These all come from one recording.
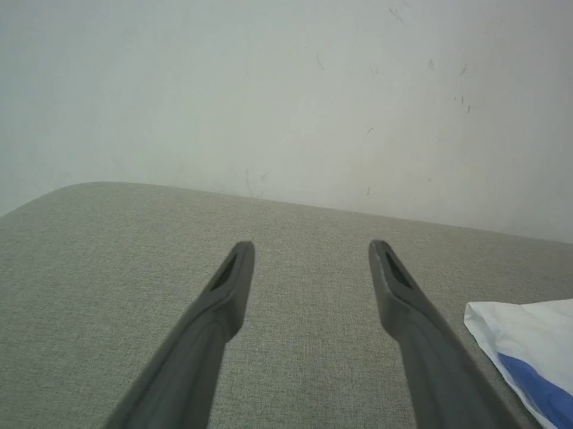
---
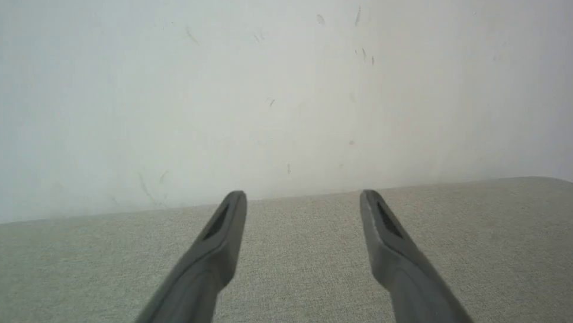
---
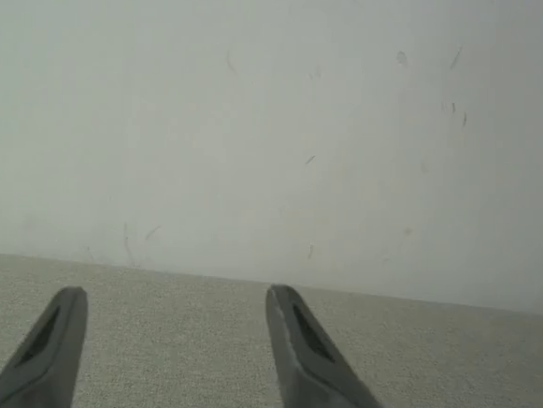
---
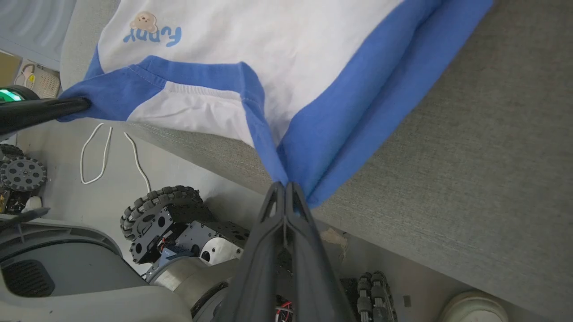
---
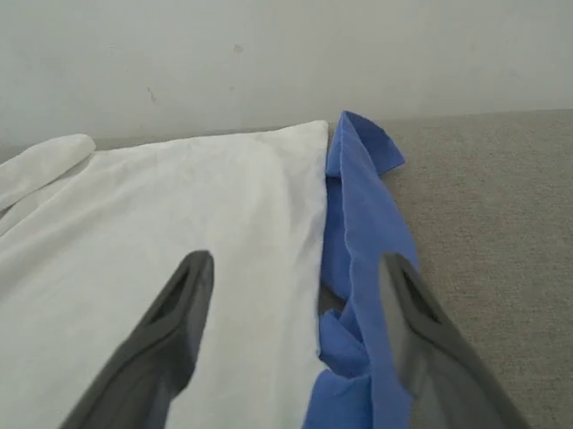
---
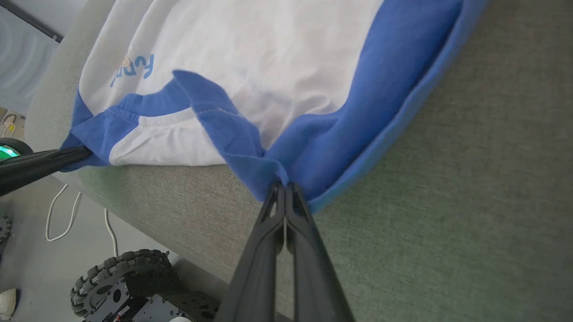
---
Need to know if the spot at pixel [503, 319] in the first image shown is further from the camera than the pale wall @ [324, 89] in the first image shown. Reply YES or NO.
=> NO
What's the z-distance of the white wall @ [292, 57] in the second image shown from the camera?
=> approx. 47.9 cm
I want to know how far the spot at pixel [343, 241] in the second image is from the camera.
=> approx. 32.9 cm
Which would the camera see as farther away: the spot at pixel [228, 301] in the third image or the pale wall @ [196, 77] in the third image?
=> the pale wall @ [196, 77] in the third image
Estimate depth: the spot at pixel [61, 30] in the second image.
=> approx. 42.4 cm
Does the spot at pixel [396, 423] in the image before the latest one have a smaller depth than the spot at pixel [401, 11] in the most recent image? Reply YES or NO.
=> NO
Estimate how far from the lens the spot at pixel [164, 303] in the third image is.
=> approx. 43.6 cm
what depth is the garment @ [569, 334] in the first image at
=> approx. 24.8 cm
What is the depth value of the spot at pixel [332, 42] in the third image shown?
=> approx. 57.2 cm
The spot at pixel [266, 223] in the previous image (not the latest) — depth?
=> approx. 27.0 cm
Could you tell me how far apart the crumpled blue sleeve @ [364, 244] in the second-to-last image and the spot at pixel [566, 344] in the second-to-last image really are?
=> approx. 10.5 cm
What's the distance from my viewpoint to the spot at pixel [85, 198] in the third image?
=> approx. 60.2 cm
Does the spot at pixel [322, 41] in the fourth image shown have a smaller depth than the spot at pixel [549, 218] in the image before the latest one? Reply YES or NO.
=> YES
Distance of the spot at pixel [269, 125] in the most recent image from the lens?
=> approx. 13.8 cm
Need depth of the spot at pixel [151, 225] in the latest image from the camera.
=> approx. 18.8 cm
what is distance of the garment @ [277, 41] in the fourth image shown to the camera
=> approx. 17.5 cm
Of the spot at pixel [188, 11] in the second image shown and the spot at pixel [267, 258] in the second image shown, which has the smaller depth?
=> the spot at pixel [267, 258] in the second image shown
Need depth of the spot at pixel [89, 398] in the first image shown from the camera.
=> approx. 21.0 cm
